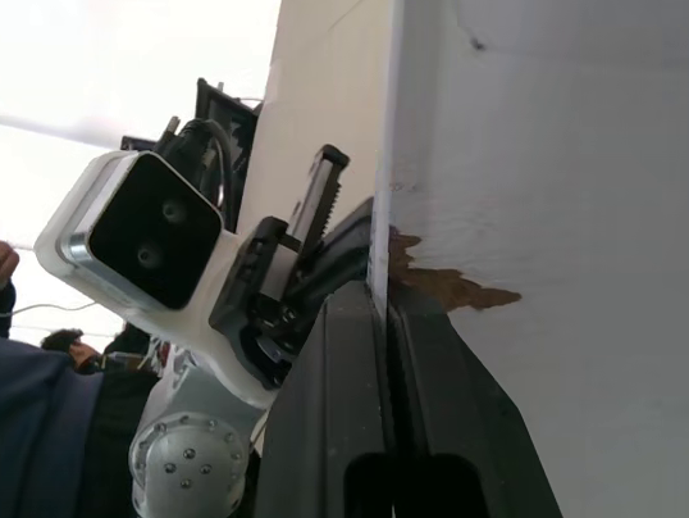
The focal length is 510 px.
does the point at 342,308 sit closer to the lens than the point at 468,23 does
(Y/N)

Y

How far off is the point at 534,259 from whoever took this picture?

approximately 11.7 cm

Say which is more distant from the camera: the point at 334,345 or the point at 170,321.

the point at 170,321

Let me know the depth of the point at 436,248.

approximately 11.2 cm

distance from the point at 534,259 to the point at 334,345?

approximately 6.6 cm

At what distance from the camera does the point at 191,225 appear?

approximately 17.2 cm

